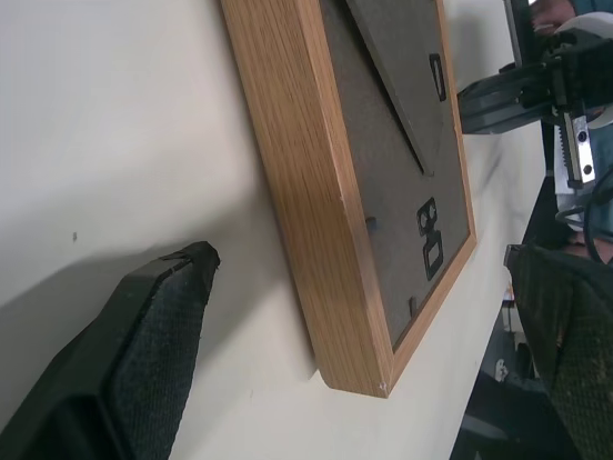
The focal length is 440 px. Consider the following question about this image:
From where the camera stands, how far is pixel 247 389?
0.408 feet

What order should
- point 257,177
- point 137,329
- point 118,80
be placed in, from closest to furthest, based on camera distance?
point 137,329 → point 118,80 → point 257,177

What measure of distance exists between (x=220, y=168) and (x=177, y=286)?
46mm

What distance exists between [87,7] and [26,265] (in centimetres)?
5.1

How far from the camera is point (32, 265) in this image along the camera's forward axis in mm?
82

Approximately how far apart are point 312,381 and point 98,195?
9.5cm

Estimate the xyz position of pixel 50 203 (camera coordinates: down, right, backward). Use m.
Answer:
(-0.005, -0.048, -0.084)

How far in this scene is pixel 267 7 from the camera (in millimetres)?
102

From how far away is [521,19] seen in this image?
9.88 inches

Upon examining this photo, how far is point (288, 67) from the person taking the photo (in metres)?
0.106

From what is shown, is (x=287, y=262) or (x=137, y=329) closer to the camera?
(x=137, y=329)

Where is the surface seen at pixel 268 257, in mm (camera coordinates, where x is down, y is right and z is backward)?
(8, -11, -131)

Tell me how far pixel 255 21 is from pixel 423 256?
0.349ft

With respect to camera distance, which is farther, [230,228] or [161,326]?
[230,228]

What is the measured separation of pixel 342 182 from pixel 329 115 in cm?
1.7

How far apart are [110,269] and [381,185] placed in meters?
0.080

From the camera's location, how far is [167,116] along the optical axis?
104 millimetres

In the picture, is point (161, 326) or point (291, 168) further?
point (291, 168)

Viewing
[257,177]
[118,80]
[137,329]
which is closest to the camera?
[137,329]

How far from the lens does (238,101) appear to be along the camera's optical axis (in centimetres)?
12.1

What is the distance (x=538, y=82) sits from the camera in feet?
0.773

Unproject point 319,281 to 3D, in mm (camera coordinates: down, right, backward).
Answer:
(15, 4, -125)

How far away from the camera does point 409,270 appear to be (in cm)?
15.6
